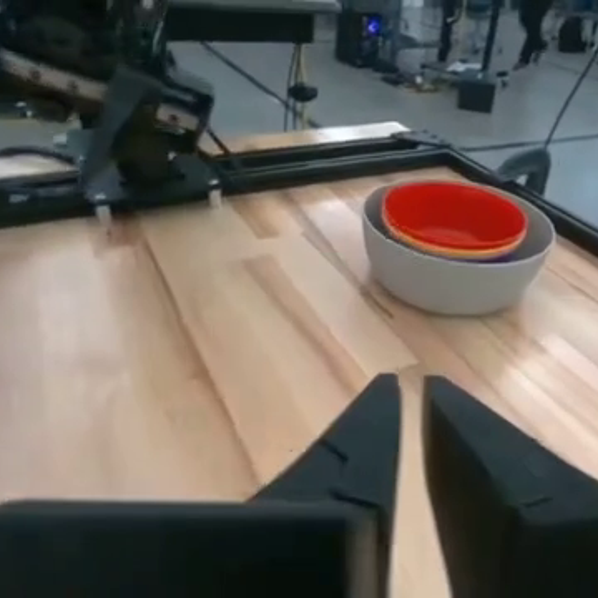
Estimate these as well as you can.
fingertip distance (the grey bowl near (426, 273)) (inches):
12
